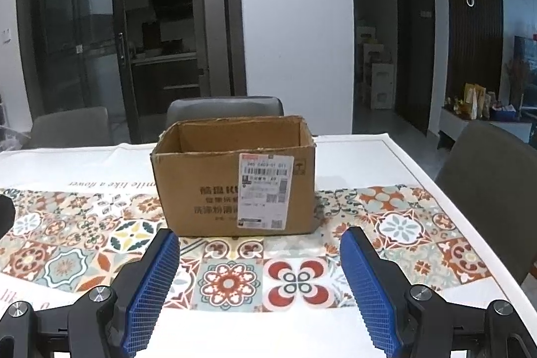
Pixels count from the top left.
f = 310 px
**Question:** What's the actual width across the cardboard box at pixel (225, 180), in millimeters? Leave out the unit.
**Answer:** 226

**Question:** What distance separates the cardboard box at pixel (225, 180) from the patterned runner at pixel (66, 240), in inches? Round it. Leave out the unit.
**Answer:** 13

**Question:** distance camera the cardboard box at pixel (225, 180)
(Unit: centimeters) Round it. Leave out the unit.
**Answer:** 42

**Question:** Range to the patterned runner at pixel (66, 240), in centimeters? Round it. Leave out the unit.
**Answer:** 45

